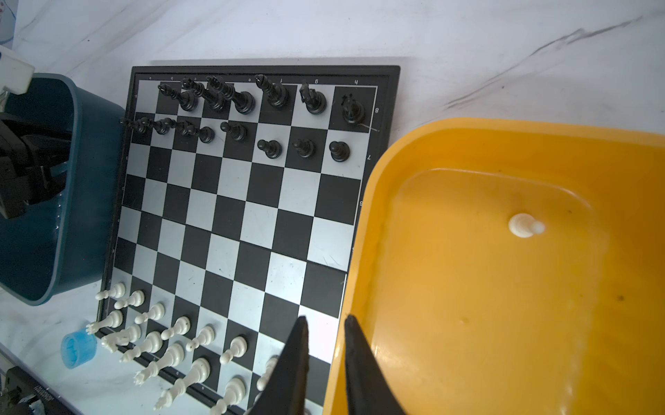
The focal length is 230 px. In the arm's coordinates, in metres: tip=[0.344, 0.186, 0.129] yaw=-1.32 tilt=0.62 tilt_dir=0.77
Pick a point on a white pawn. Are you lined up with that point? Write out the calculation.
White pawn: at (525, 227)
Where the gripper would land if lowered vertically: (348, 290)
Gap right in the image ≈ 0.112 m
Gap up in the image ≈ 0.034 m
Image right, in the arm's axes = (cos(yaw), sin(yaw)) = (cos(-1.32), sin(-1.32)) = (0.248, -0.969)
Image up, in the arm's axes = (-sin(yaw), cos(yaw)) = (0.969, 0.248)
Move = gap right · image right + gap up · image up = 0.112 · (0.248, -0.969) + 0.034 · (0.969, 0.248) = (0.061, -0.100) m
Target = tip + move = (0.344, 0.186) + (0.061, -0.100) = (0.405, 0.086) m
Distance to move = √(0.061² + (-0.100)²) = 0.117 m
Lined up (within 0.02 m)? 0.117 ≥ 0.02, so no
